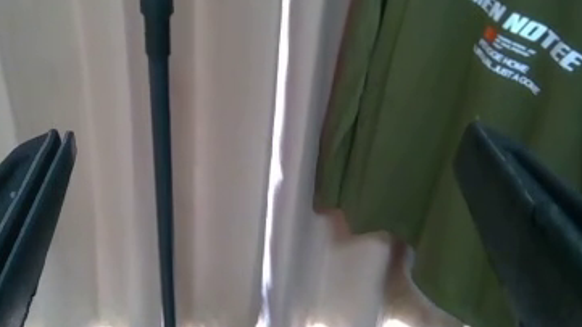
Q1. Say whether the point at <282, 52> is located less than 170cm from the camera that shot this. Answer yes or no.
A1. yes

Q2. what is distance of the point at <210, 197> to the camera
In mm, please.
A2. about 926mm

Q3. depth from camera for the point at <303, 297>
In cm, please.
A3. about 105.7cm

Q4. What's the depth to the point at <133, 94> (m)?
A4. about 0.766m

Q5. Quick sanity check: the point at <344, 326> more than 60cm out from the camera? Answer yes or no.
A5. yes

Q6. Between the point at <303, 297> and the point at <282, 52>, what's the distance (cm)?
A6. about 52.9cm

